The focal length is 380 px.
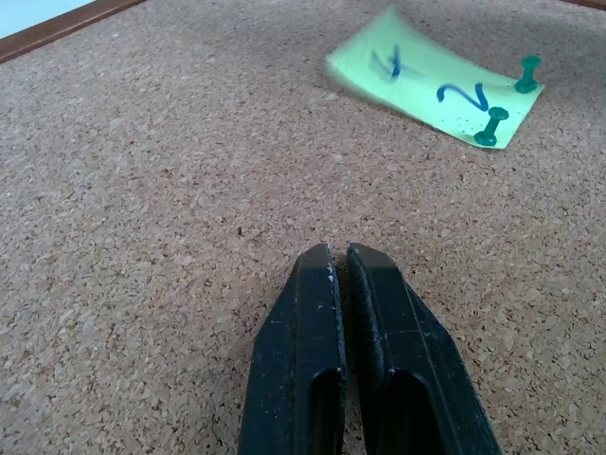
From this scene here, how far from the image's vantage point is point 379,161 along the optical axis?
0.132m

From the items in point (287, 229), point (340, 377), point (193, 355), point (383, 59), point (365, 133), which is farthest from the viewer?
point (383, 59)

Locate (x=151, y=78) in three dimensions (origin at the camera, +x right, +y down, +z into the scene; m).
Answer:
(-0.067, -0.068, 0.166)

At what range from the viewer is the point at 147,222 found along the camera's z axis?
0.117 metres

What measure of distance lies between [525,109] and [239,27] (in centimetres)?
14.3

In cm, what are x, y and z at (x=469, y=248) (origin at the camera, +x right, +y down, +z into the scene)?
(5.0, 0.6, 11.1)

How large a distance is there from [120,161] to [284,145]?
0.059m

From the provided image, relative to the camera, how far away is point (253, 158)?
13.3 cm

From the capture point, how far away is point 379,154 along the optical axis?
13.4 cm

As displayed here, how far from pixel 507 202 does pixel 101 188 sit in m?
0.135

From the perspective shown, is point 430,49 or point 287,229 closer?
point 287,229

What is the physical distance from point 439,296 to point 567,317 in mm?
34

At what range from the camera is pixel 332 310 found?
2.86 inches

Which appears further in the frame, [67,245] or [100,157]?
[100,157]

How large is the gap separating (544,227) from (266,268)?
0.087 metres

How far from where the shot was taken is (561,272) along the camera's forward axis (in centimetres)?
10.6

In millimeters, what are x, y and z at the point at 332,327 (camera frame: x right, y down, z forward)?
(6, 18, 69)

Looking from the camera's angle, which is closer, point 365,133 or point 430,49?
point 365,133

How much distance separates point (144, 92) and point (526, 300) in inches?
6.37

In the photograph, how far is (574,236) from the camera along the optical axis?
4.46 inches

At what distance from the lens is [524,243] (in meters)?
0.112

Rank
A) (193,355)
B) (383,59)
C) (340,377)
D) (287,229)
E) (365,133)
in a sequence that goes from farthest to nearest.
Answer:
(383,59), (365,133), (287,229), (193,355), (340,377)

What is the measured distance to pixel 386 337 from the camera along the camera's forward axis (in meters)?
0.066
